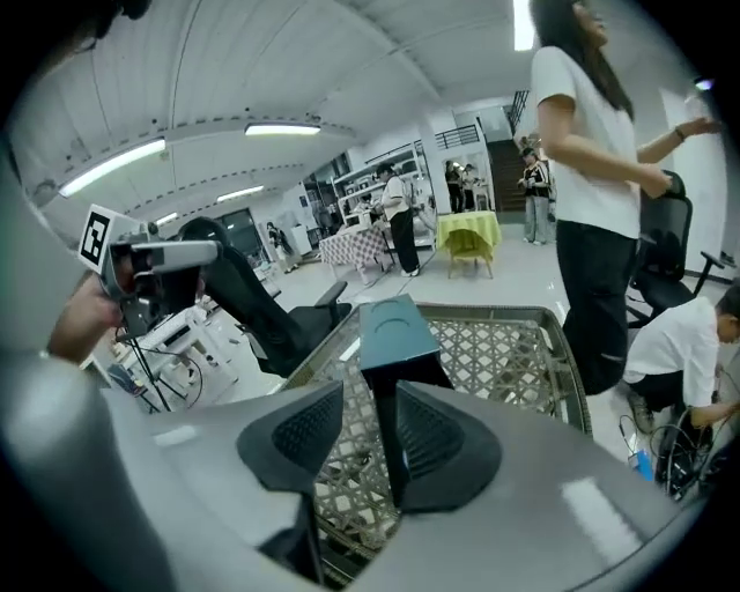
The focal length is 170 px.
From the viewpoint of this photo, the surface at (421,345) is 0.321 metres away.
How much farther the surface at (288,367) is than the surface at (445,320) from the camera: 0.277 metres.
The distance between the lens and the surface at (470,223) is 1.404 metres.
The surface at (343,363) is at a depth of 0.449 metres.
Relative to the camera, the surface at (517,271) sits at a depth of 1.680 metres.
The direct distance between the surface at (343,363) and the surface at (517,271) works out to 2.249 metres.
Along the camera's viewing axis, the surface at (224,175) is 2.565 metres out.
